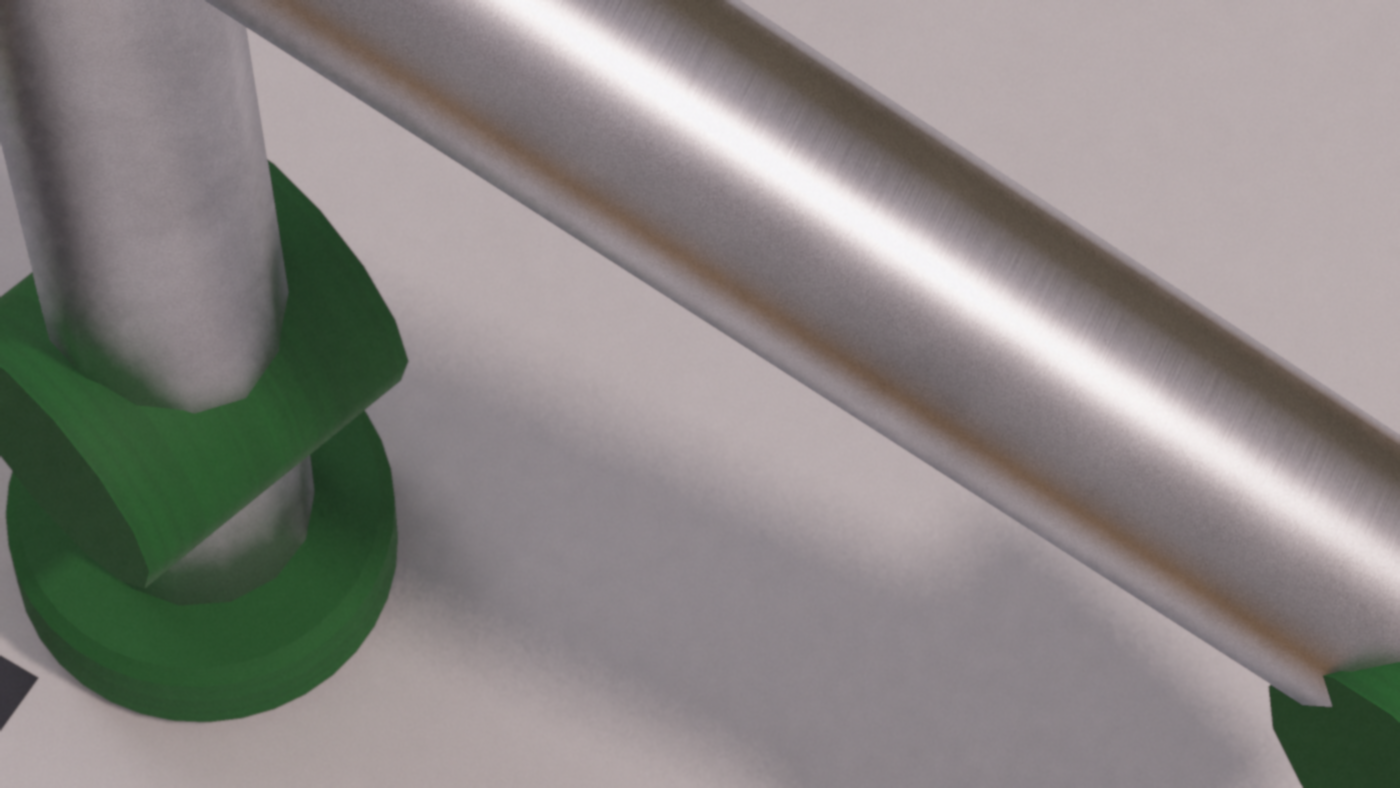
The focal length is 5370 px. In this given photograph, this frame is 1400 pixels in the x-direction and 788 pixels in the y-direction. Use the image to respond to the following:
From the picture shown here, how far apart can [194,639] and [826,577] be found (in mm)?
188

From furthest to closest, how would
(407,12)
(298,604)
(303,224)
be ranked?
(298,604) > (303,224) > (407,12)

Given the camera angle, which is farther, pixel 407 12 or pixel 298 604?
pixel 298 604

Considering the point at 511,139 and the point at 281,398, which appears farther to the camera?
the point at 281,398

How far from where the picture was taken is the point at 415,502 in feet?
5.184

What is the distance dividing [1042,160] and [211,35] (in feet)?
1.390

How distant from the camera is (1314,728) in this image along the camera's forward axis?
126.9 centimetres

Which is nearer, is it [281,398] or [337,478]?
[281,398]

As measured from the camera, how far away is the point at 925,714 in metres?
1.554

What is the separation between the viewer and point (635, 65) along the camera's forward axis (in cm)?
118.5

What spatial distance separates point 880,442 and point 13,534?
10.12 inches

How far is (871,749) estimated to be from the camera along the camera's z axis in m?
1.549

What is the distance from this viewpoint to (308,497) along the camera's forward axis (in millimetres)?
1529

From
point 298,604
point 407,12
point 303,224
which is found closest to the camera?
point 407,12

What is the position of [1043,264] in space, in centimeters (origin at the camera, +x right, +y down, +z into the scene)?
(7.8, -2.9, 121.3)

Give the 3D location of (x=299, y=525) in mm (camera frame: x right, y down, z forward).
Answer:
(-114, 37, 1523)

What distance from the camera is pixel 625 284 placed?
1.612 metres

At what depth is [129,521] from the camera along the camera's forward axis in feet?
4.633

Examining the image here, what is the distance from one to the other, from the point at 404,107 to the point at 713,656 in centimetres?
39.9

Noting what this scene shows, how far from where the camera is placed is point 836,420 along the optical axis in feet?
5.229

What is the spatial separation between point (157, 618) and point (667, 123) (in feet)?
1.273

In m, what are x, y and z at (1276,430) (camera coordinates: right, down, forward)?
(0.132, 0.008, 1.227)

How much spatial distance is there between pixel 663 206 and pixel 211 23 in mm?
137
